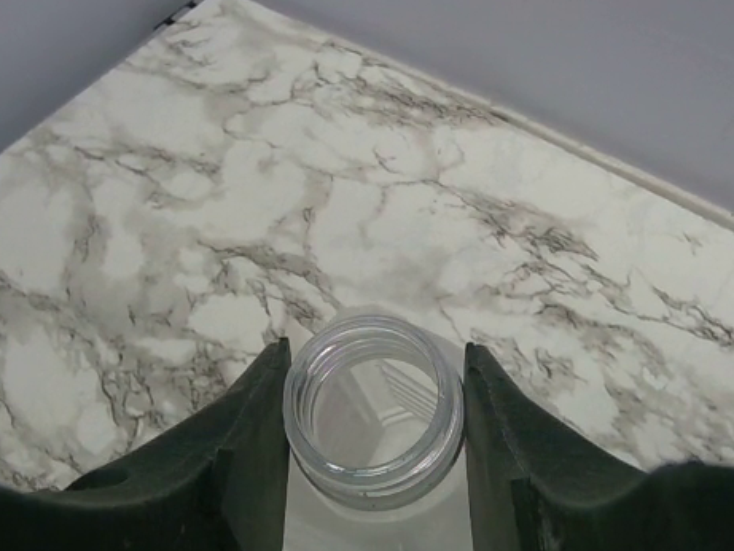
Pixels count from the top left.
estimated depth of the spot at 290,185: 473 mm.
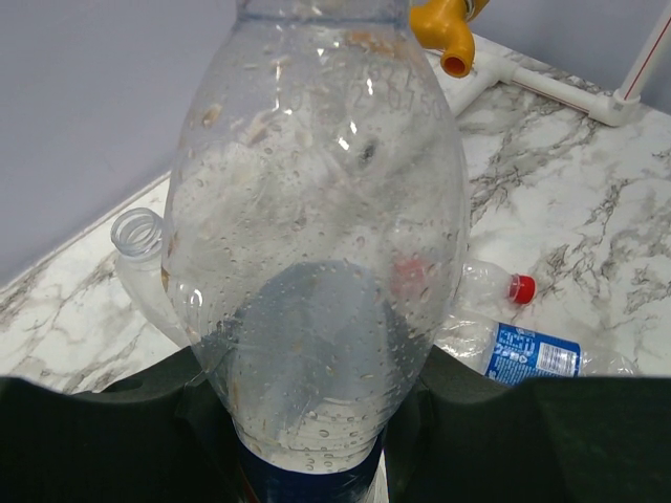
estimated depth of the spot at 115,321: 514 mm.
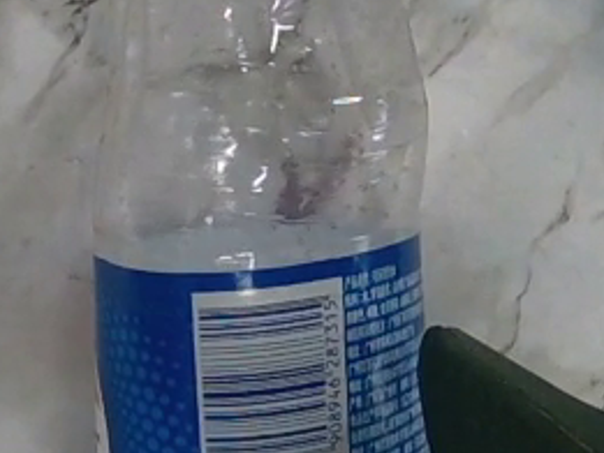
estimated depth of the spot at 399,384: 161 mm.
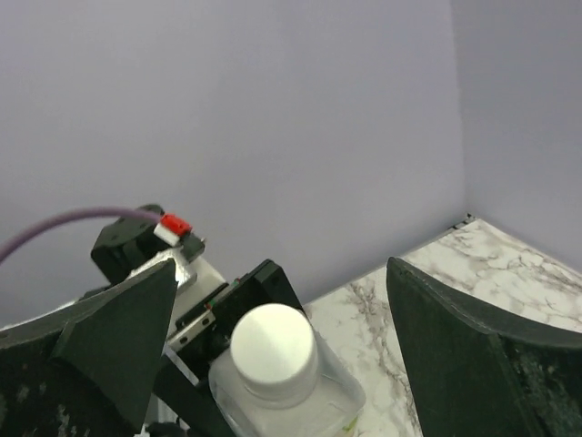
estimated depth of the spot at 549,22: 531 mm.
